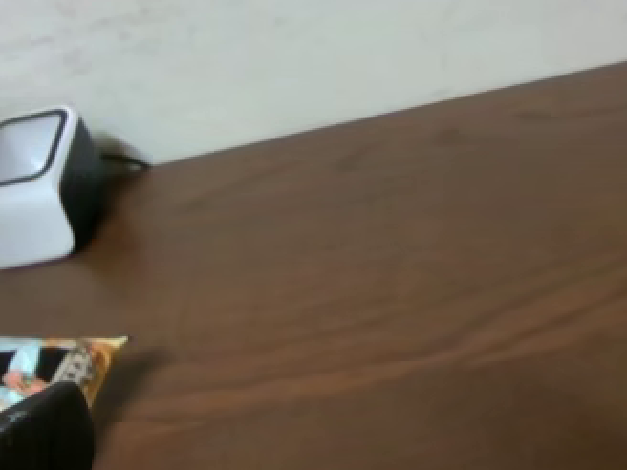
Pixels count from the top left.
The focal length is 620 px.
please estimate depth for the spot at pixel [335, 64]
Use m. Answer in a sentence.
Measured from the camera, the spot at pixel [335, 64] is 0.574 meters away.
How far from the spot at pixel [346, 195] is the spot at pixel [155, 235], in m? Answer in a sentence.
The spot at pixel [155, 235] and the spot at pixel [346, 195] are 0.155 meters apart.
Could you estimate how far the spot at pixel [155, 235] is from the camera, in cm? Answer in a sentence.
The z-distance from the camera to the spot at pixel [155, 235] is 51.0 centimeters.
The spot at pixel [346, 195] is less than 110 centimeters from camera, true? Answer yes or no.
Yes.
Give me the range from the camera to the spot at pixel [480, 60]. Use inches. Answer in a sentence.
The z-distance from the camera to the spot at pixel [480, 60] is 22.6 inches.
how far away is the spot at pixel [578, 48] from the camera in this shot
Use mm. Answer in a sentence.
The distance between the lens and the spot at pixel [578, 48] is 569 millimeters.
